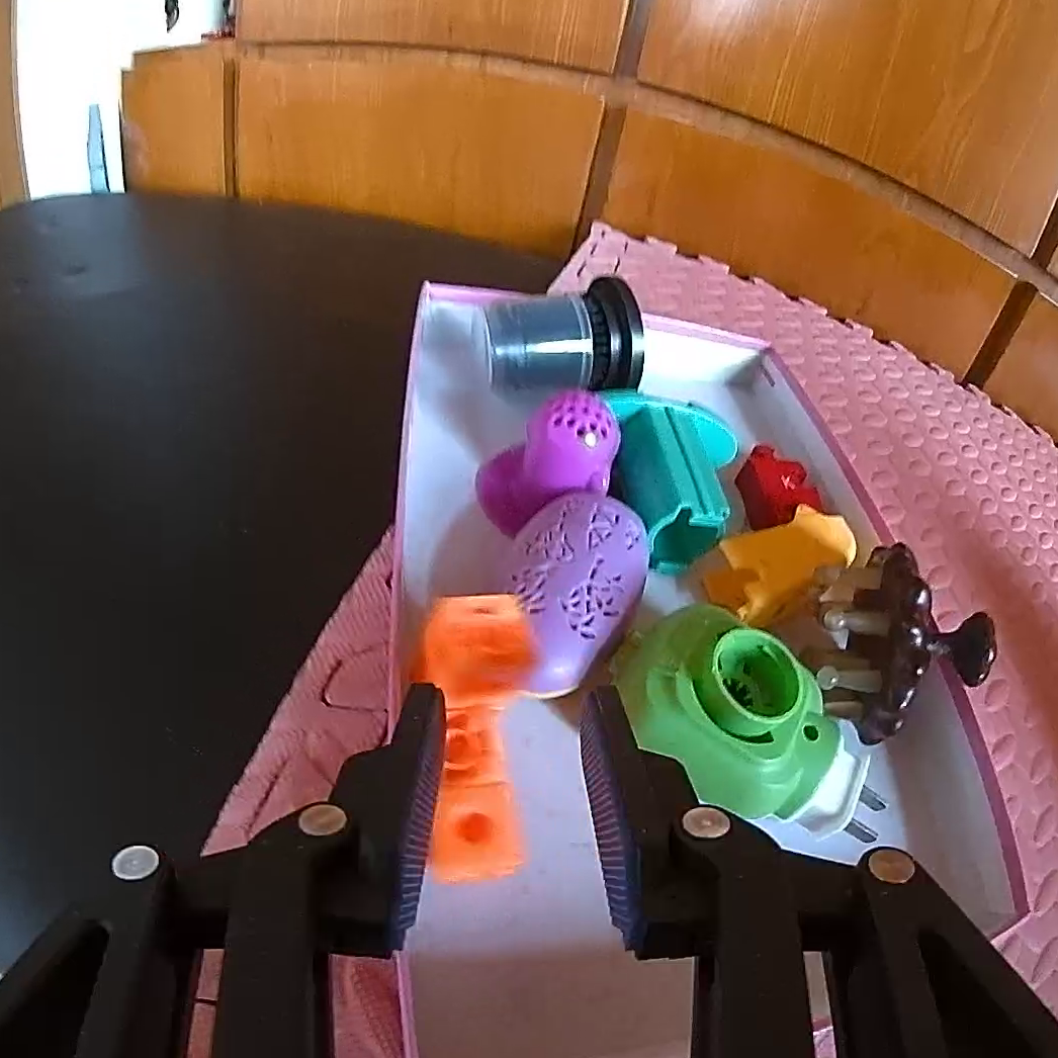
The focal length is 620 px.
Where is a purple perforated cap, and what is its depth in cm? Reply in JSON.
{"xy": [553, 458], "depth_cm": 20.4}
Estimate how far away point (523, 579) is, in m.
0.172
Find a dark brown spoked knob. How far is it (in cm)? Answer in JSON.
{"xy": [888, 640], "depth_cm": 15.1}
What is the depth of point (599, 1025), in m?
0.116
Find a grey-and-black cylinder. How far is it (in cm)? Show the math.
Position in the image: (565, 337)
Edges: (484, 345), (644, 331)
Size in the image = √((644 - 484)² + (345 - 331)²) = 161 px
True size ≈ 6.5 cm
Depth = focal length · true size / size in the image = 620 · 6.5 / 161 = 25.0 cm
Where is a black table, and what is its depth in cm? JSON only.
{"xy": [58, 458], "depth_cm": 24.7}
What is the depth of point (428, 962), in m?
0.122
